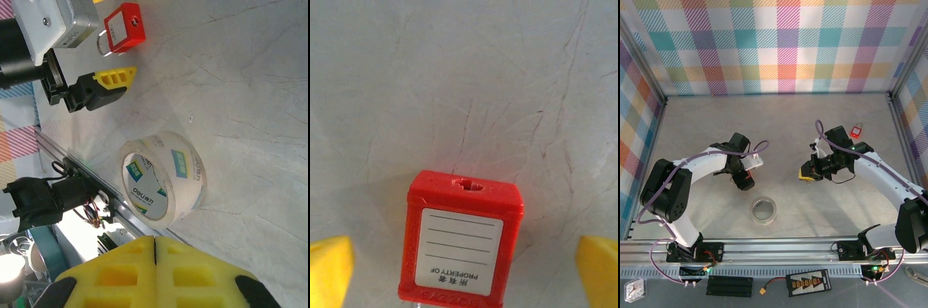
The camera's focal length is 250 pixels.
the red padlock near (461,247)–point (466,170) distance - 1 inch.
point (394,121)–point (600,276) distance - 4 inches.
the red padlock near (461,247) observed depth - 3 inches.
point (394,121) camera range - 4 inches.
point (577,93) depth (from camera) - 4 inches.
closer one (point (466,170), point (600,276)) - Point (600,276).
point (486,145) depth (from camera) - 4 inches.
